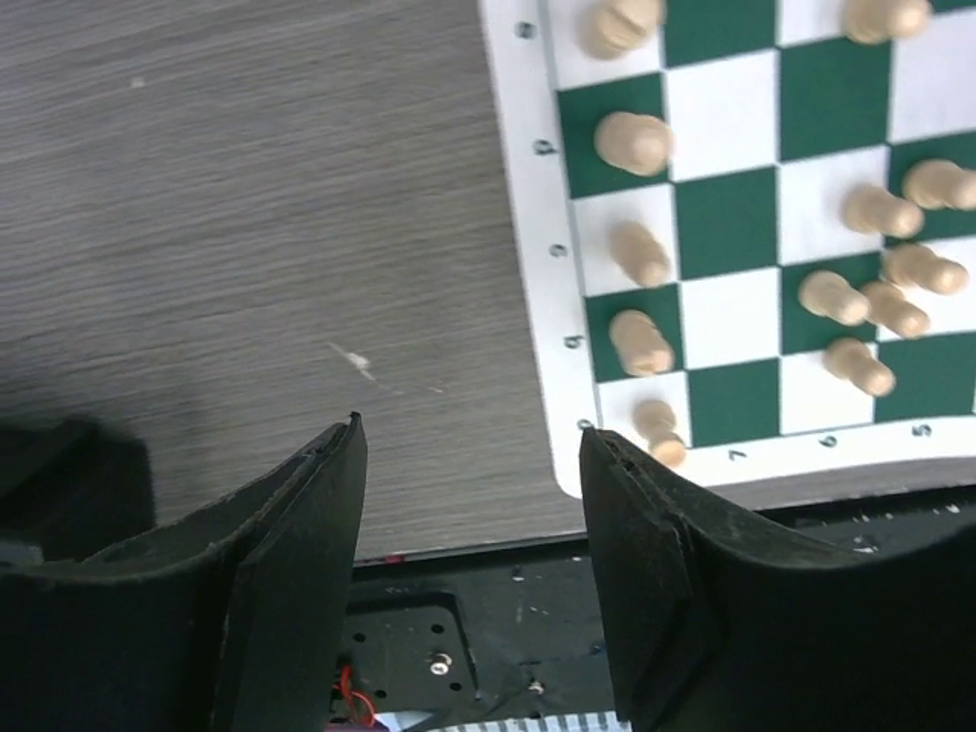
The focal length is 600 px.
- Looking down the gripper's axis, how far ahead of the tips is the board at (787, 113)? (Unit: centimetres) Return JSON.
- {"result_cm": 11.4}
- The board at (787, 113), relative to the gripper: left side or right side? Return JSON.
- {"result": "right"}
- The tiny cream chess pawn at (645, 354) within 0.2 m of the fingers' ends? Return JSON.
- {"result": true}
